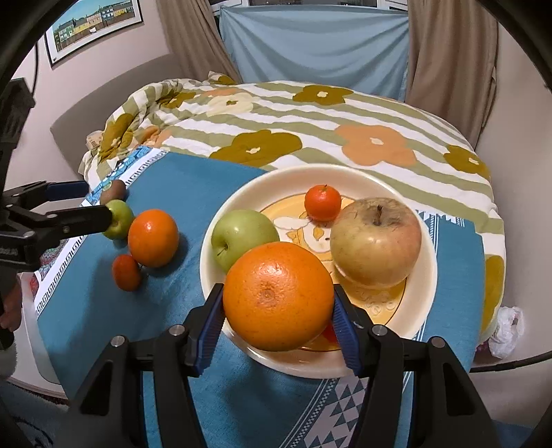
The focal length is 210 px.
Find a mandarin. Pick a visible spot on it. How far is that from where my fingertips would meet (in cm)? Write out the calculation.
Where the fingertips would meet: pixel (278, 293), depth ≈ 12.9 cm
Mandarin: pixel (278, 289), depth ≈ 9.0 cm
Ahead = object depth - fingertip depth = 9.0 - 12.9 = -3.9 cm
Right of the fingertips ≈ 0.0 cm
Down from the fingertips ≈ -1.3 cm
Distance = √(ahead² + right² + down²) = √((-3.9)² + 0.0² + (-1.3)²) = 4.1 cm
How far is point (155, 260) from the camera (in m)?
0.18
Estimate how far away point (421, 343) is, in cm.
6.6
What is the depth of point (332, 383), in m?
0.13
